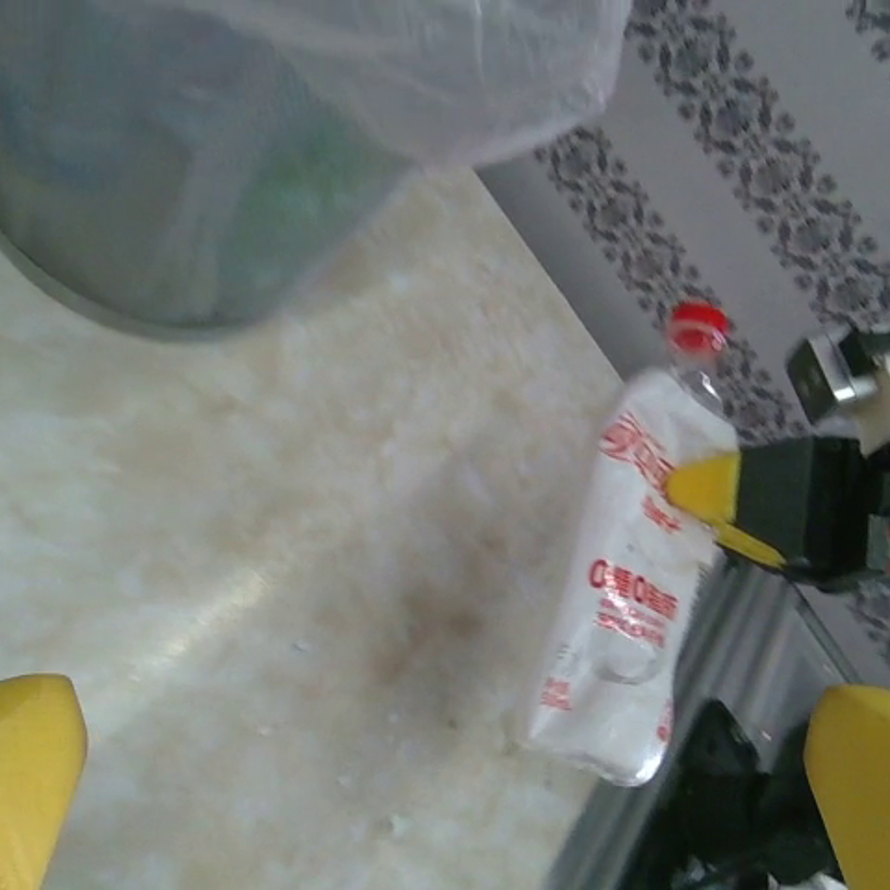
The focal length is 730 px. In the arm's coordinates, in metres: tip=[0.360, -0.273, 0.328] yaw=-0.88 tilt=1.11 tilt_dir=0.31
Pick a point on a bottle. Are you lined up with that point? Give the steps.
Bottle: at (597, 712)
Where the gripper would land if lowered straight down: (8, 820)
Offset right in the image ≈ 0.175 m
Offset up in the image ≈ 0.039 m
Image right, in the arm's axes = (cos(yaw), sin(yaw)) = (cos(-0.88), sin(-0.88)) = (0.637, -0.771)
Image up, in the arm's axes = (-sin(yaw), cos(yaw)) = (0.771, 0.637)
Move = offset right × image right + offset up × image up = 0.175 × (0.637, -0.771) + 0.039 × (0.771, 0.637) = (0.142, -0.110) m
New position = tip + move = (0.360, -0.273) + (0.142, -0.110) = (0.502, -0.383) m
Length of the move = √(0.142² + (-0.110)²) = 0.180 m
Lined up (within 0.02 m)? 0.180 ≥ 0.02, so no
